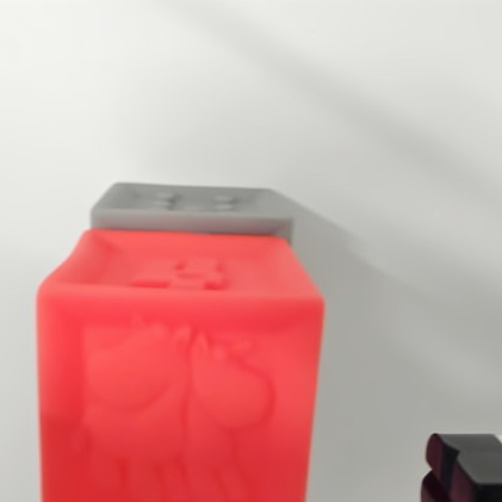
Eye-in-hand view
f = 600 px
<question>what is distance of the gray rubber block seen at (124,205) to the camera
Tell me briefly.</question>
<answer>16.6cm, roughly.</answer>
